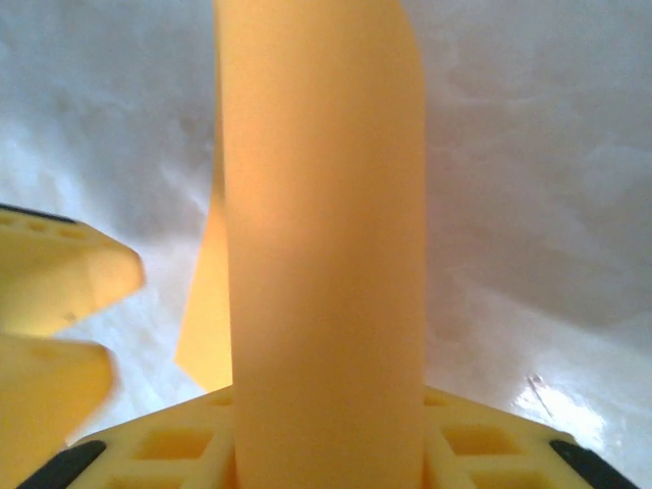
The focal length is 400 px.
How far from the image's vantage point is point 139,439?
0.065 meters

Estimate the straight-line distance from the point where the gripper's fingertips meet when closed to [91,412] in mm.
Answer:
58

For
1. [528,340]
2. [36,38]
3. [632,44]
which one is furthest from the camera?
[36,38]

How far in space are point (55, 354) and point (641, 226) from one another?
14.2 centimetres

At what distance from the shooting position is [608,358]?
0.105 meters

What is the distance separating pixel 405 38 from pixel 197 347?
176 mm

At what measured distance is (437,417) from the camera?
2.84 inches

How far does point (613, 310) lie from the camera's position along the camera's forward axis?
0.333ft

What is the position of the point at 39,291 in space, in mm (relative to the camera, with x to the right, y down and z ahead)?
(-108, 16, 150)

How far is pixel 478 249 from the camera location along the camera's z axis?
11.6cm

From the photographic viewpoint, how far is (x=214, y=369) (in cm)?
19.2

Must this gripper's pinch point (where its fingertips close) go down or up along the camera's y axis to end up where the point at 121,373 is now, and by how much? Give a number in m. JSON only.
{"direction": "down", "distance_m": 0.040}

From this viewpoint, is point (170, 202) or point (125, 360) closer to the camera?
point (170, 202)

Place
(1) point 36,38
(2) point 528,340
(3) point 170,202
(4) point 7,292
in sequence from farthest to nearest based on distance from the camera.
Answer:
(1) point 36,38
(3) point 170,202
(4) point 7,292
(2) point 528,340

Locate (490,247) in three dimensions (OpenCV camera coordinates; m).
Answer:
(0.047, -0.001, 0.114)

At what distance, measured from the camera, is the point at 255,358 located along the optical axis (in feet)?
0.190

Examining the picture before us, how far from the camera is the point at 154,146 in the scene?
0.178 metres

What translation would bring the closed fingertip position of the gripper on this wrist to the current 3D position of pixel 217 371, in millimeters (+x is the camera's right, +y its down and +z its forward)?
(-53, 23, 98)

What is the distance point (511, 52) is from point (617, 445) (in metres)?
0.109

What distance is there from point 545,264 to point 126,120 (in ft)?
0.596

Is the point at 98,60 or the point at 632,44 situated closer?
the point at 632,44

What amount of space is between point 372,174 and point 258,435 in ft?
0.135

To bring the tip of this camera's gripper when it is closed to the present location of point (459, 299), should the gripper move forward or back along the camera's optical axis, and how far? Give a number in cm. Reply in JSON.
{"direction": "forward", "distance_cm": 2.9}

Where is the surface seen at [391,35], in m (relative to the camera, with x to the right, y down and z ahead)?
(0.009, -0.029, 0.055)

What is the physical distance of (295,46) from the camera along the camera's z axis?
0.053m

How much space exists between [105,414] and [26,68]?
0.707 ft

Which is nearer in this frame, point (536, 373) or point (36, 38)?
point (536, 373)
